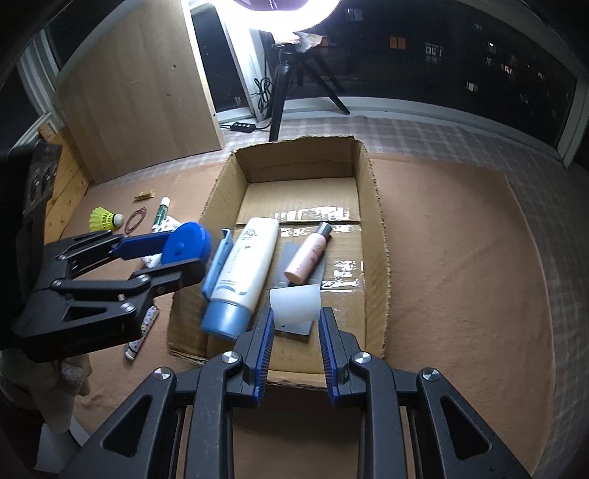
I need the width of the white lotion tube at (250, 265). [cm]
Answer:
4.3
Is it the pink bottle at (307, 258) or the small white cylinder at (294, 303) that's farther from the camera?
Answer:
pink bottle
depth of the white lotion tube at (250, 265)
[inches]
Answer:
8.5
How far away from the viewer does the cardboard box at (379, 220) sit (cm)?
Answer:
18.1
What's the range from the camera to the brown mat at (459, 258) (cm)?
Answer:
20.8
